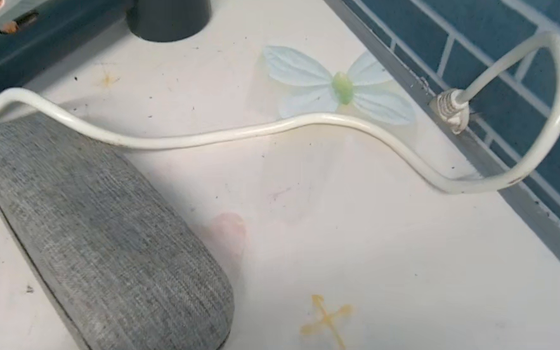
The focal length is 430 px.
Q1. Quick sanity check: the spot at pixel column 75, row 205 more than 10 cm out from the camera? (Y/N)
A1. Y.

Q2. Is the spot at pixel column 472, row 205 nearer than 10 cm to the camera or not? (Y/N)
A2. N.

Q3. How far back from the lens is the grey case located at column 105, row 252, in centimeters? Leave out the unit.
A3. 17.0

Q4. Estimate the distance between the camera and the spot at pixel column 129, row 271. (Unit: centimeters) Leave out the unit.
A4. 16.6

